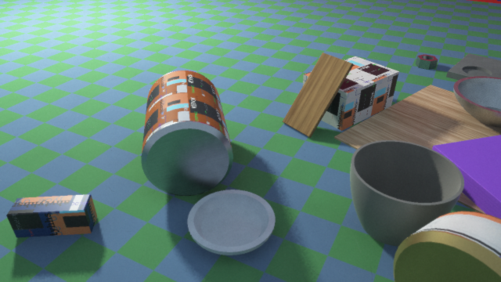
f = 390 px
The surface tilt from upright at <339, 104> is 0 degrees.
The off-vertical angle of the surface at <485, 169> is 90 degrees.
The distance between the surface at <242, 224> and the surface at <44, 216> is 146 mm.
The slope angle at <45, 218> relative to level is 90 degrees.
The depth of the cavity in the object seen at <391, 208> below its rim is 51 mm.
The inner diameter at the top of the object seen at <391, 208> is 73 mm.
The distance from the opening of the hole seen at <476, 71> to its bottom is 5 mm.
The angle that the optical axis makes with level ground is 33 degrees.
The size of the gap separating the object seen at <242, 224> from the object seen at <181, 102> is 7 mm.
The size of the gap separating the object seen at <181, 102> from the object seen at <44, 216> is 43 mm.
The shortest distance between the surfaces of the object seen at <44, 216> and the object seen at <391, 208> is 197 mm.
